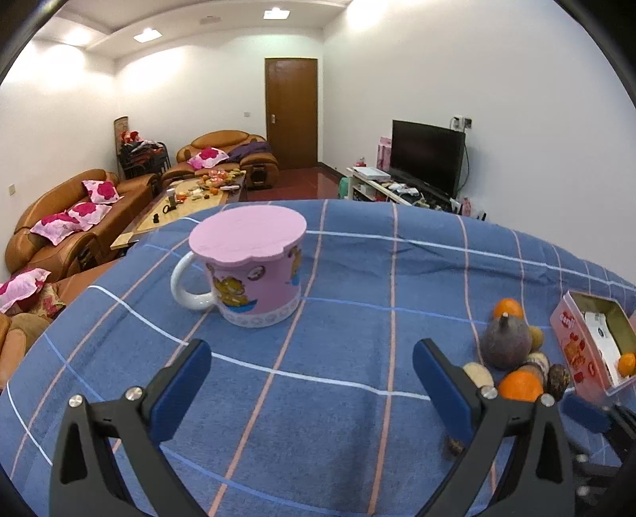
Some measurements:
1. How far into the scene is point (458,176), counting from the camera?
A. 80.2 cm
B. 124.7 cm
B
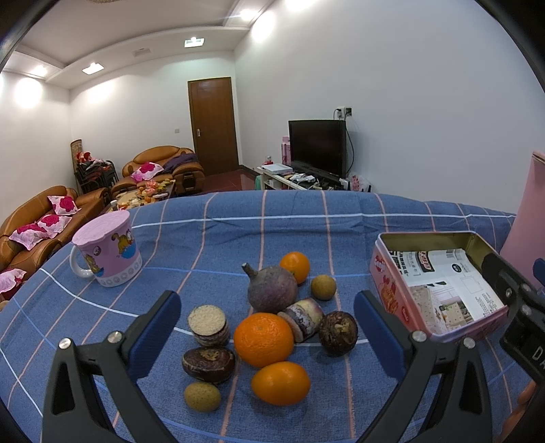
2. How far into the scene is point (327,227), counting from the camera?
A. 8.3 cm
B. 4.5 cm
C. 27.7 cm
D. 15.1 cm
C
